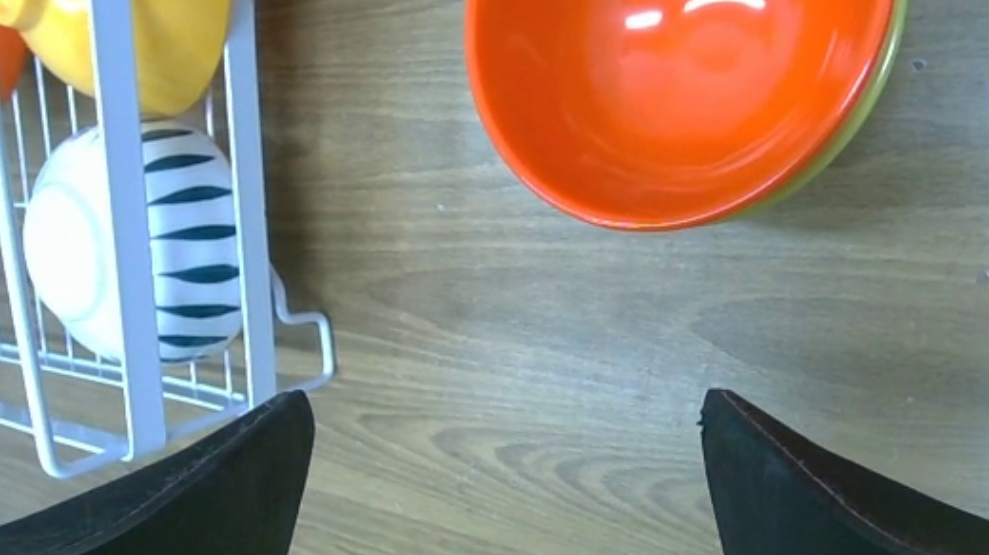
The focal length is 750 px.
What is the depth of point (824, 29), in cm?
18.4
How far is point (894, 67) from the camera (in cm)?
22.7
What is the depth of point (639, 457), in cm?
29.3
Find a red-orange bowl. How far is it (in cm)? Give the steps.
Position in the image: (678, 10)
Opposite edges: (466, 39), (883, 39)
Apparent size = 883 − 466 = 417 px
Real size ≈ 10.8 cm
Distance = focal length × real size / apparent size = 750 × 10.8 / 417 = 19.4 cm
